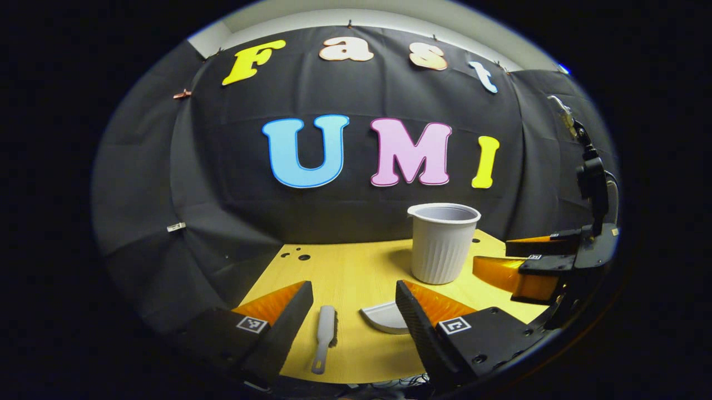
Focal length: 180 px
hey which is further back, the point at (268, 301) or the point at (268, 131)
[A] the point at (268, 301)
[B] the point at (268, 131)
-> B
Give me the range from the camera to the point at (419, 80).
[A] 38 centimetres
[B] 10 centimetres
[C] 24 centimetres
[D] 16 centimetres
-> A
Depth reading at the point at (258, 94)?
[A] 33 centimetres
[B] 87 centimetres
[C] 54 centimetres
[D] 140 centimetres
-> A
